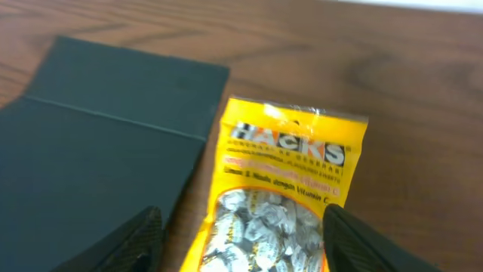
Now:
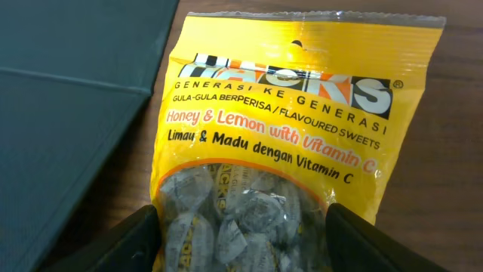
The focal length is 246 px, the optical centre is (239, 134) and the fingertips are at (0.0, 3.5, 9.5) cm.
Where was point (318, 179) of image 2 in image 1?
[309, 199]
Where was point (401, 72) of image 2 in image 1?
[349, 143]
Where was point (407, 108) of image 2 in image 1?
[353, 162]
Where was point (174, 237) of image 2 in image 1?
[225, 226]
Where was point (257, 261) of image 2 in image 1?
[270, 240]
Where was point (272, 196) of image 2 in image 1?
[280, 207]
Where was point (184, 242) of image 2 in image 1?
[229, 228]
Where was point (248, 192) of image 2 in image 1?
[267, 204]
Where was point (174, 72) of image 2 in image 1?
[225, 132]
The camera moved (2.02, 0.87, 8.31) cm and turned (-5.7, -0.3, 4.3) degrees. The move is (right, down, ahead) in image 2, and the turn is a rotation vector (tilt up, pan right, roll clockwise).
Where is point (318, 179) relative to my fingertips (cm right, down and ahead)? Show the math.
In image 1: (309, 199)
Lens distortion: small, but the point shifts too little to triangulate reliably
Estimated depth ≈ 9.0 cm
Right of the camera = (x - centre x) × depth / focal length = (318 - 239) × 9.0 / 246 = 2.9 cm
Down from the camera = (y - centre y) × depth / focal length = (179 - 134) × 9.0 / 246 = 1.6 cm
From the fingertips = (right, down, depth) - fingertips = (2.9, 1.6, 9.0) - (0.0, 3.5, 9.5) = (2.9, -1.9, -0.5) cm
Between the fingers? no
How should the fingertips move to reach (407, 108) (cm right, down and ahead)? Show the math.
In image 1: (353, 162)
Lens distortion: small
Corrected for the turn = (353, 162) rotated by (5.7, 0.3, -4.3) degrees = (355, 129)
Parallax in x = 355 - 407 = -52 px
Pixels from centre = 355 - 239 = 116 px
Depth = (focal length × move right - pixels from centre × move ahead) / parallax = (246 × 2.02 - 116 × 8.31) / (-52) = (496.92 - 963.96) / (-52) = -467.04 / (-52) = 9.0 cm
Right of the camera = (x - centre x) × depth / focal length = (407 - 239) × 9.0 / 246 = 6.1 cm
Down from the camera = (y - centre y) × depth / focal length = (108 - 134) × 9.0 / 246 = -1.0 cm
From the fingertips = (right, down, depth) - fingertips = (6.1, -1.0, 9.0) - (0.0, 3.5, 9.5) = (6.1, -4.5, -0.5) cm
Between the fingers? no
